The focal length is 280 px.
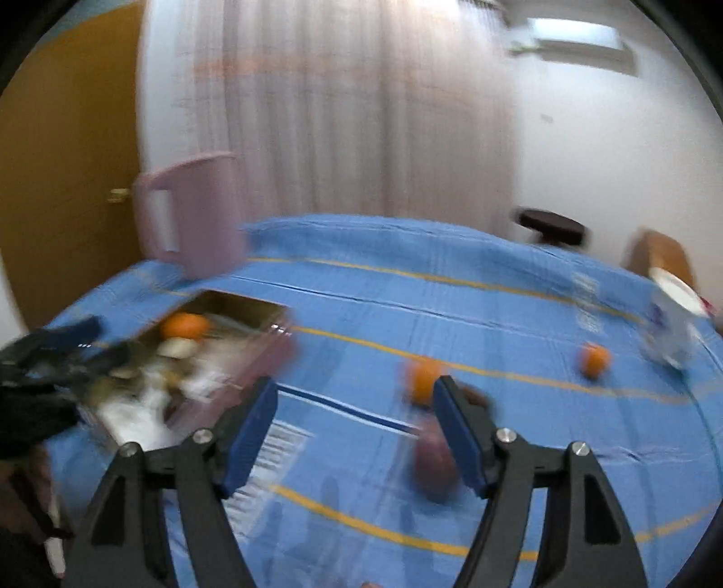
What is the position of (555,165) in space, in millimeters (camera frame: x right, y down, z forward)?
(1749, -1241, 1665)

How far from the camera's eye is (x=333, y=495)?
14.4cm

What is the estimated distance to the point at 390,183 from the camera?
135.3 cm

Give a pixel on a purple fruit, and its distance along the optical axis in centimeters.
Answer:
(434, 462), 13.1 centimeters

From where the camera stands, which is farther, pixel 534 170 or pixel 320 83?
pixel 534 170

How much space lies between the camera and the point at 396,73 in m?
1.00

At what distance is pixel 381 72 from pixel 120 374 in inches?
60.95

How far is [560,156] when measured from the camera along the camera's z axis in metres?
1.59

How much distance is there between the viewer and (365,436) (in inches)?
7.21

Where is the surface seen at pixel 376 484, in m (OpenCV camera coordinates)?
(0.015, 0.111, 0.150)

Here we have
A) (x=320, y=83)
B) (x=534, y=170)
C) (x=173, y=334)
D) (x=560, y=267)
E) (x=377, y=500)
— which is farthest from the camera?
(x=534, y=170)

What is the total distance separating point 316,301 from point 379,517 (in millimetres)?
259

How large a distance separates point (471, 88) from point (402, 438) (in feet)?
7.06

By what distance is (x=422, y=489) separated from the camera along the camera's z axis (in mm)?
143

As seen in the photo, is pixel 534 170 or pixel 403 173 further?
pixel 534 170

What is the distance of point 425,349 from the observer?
25.8 centimetres

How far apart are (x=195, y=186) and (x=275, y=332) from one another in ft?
1.04

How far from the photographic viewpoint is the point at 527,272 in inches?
12.77
